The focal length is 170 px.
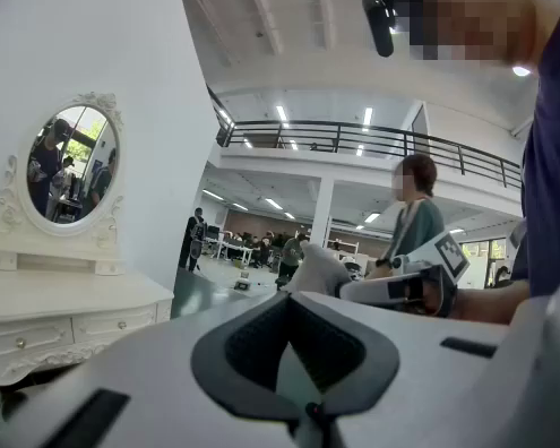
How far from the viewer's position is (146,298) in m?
0.64

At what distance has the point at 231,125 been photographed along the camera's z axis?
3923 millimetres

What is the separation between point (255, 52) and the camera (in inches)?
126.17

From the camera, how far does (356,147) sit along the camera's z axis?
118.10 inches

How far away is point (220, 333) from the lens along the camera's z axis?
0.07 m

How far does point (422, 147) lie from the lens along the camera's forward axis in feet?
8.83

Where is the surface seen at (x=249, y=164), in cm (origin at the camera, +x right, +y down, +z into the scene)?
(-63.9, -122.0, 336.1)

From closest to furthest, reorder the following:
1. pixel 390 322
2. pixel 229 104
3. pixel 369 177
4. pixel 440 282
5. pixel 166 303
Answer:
pixel 390 322
pixel 440 282
pixel 166 303
pixel 369 177
pixel 229 104

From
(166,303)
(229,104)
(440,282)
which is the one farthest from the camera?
(229,104)

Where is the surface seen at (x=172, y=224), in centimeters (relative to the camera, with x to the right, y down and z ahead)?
(-81.9, 1.5, 119.3)

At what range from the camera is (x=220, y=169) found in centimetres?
368.1

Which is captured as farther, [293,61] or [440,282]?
[293,61]

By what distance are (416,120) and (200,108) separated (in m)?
5.06

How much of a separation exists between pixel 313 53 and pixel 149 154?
4.46m

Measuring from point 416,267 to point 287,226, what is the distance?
232.23 inches

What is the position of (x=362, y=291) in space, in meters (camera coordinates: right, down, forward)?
(0.096, 0.081, 0.183)

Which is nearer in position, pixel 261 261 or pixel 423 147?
pixel 423 147

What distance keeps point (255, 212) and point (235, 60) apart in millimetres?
4914

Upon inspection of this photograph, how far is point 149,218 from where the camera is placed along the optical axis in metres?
0.98

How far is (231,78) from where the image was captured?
153.91 inches

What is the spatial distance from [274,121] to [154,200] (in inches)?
134.38

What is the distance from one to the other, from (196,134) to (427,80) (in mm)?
5061

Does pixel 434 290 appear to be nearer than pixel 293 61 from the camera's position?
Yes
